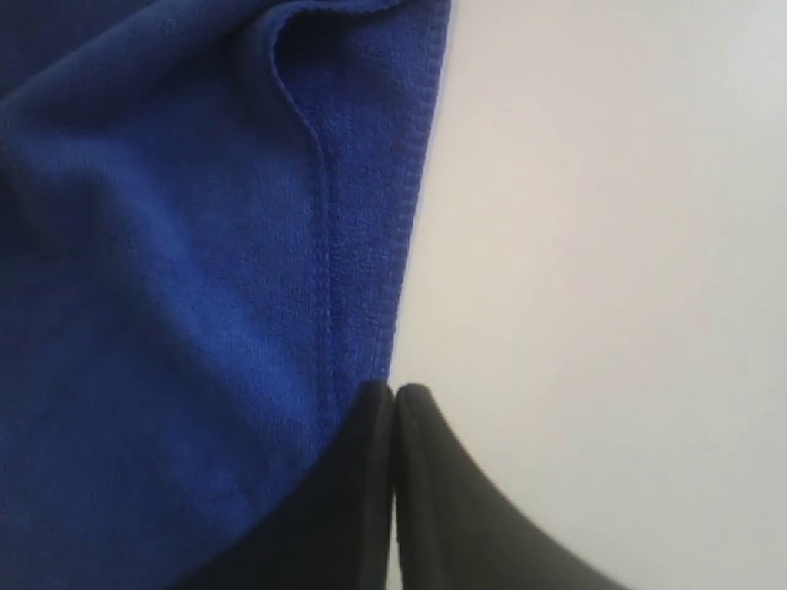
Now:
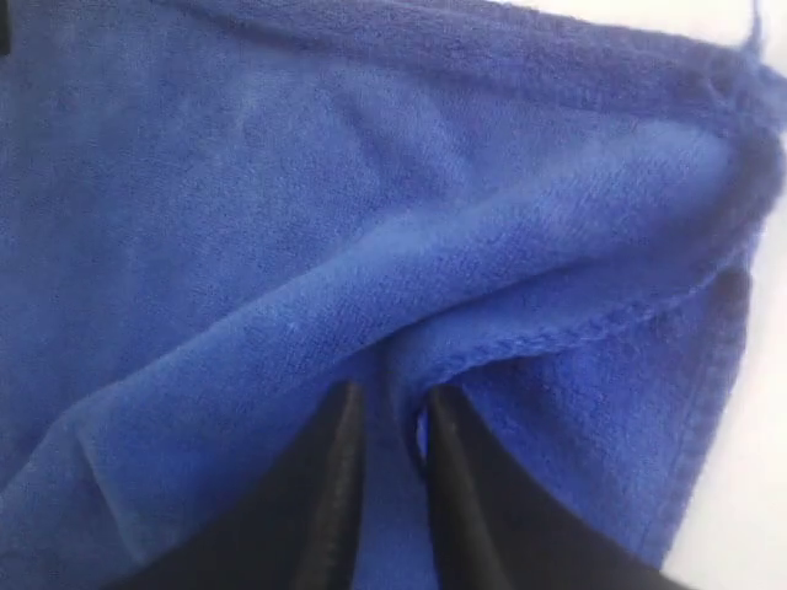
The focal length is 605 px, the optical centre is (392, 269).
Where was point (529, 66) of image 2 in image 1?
out of view
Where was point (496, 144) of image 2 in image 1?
out of view
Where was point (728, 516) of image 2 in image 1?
[467, 82]
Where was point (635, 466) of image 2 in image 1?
[410, 54]
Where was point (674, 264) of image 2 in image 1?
out of view
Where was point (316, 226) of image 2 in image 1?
out of view
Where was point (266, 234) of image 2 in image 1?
out of view
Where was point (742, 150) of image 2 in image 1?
out of view
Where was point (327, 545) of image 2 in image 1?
on the gripper
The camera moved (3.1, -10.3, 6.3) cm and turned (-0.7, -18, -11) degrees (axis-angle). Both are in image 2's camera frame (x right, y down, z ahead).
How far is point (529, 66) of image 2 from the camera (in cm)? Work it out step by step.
Match in image 1: out of view, so can't triangulate
Depth ≈ 14.9 cm
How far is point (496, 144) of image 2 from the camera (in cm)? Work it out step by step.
Match in image 1: out of view, so can't triangulate
Depth ≈ 14.9 cm
